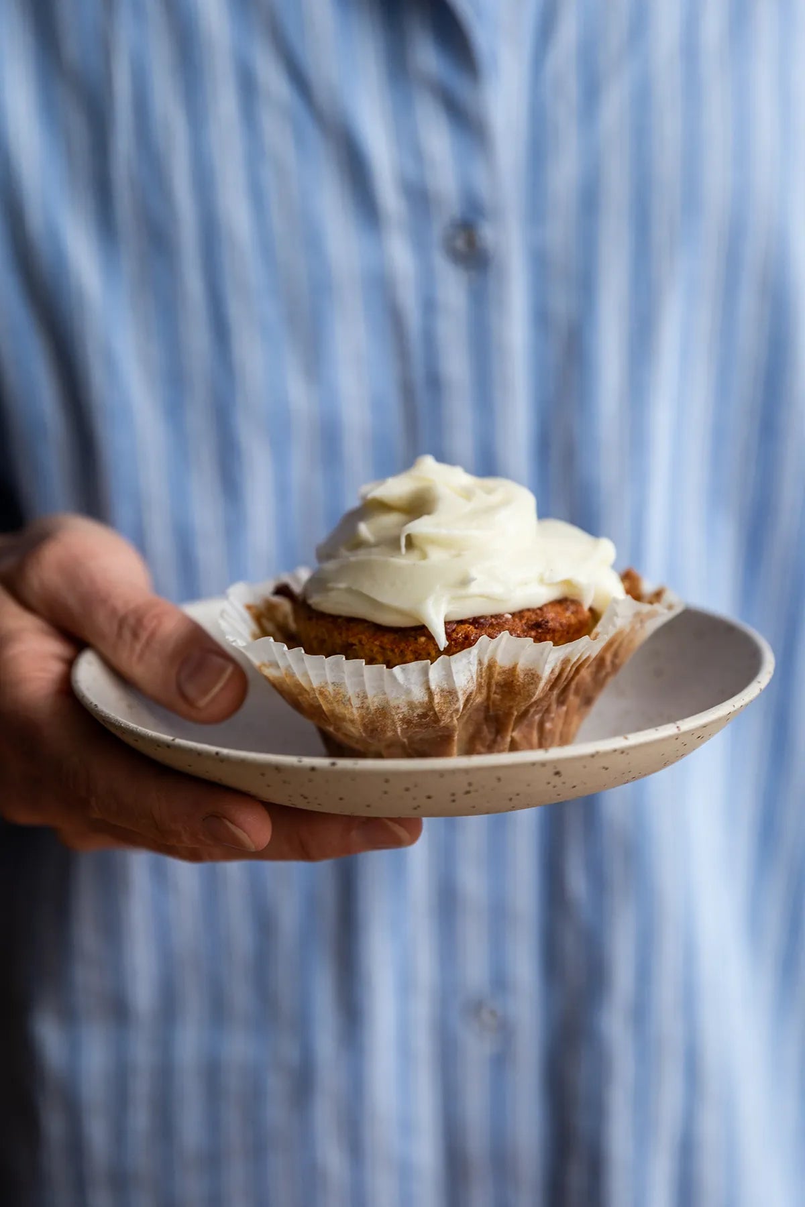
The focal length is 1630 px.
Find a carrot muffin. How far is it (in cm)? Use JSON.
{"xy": [447, 619], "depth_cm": 35.7}
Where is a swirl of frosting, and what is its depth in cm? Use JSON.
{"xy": [454, 553], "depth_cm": 35.9}
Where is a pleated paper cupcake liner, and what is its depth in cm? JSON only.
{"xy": [441, 689], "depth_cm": 34.2}
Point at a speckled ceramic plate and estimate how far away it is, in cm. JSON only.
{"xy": [478, 784], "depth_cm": 30.0}
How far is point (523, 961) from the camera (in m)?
0.466
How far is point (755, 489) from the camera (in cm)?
47.1
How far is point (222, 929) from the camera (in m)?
0.473
